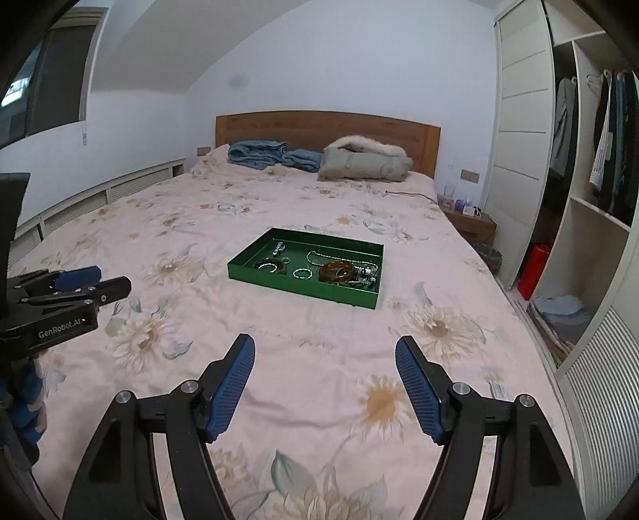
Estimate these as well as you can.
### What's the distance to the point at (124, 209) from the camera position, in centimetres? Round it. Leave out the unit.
88

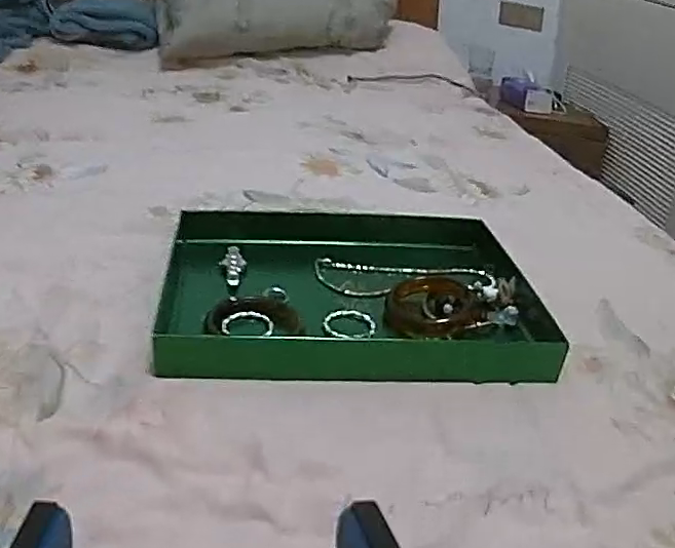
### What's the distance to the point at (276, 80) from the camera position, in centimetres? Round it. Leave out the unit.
127

